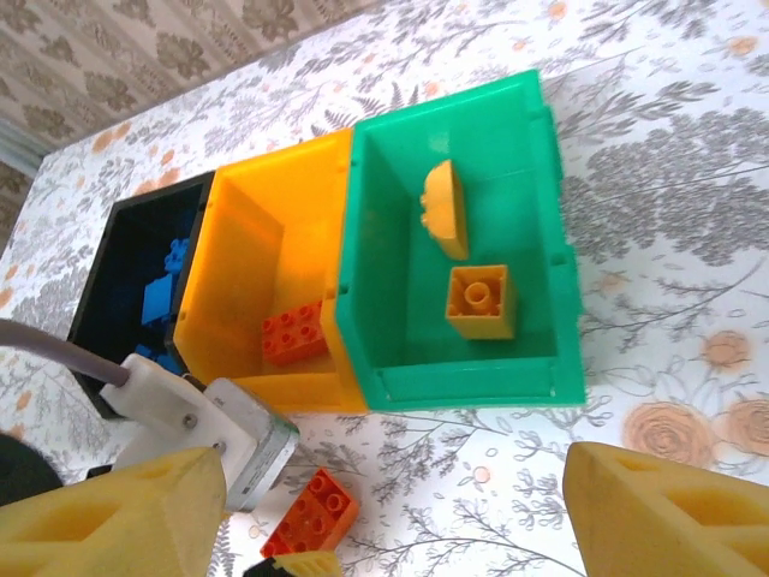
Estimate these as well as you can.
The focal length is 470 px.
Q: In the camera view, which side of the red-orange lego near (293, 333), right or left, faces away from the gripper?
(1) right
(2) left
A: 2
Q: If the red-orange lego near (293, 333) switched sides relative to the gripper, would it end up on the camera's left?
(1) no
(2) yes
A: 1
